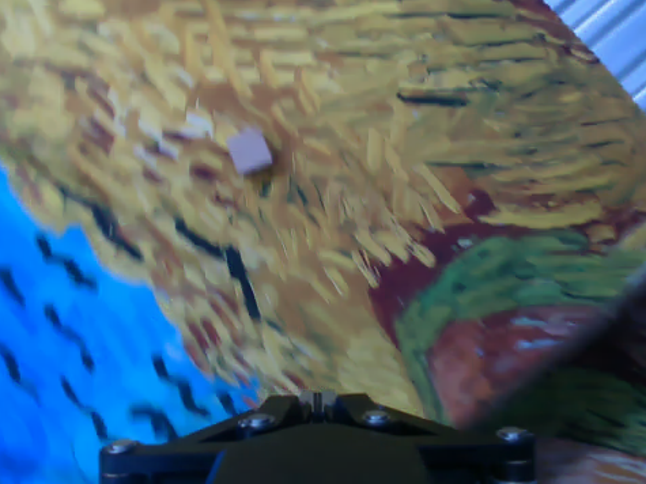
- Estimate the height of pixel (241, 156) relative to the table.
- roughly 2.7 cm
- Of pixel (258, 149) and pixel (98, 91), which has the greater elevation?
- pixel (258, 149)
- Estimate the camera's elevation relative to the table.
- roughly 53.3 cm
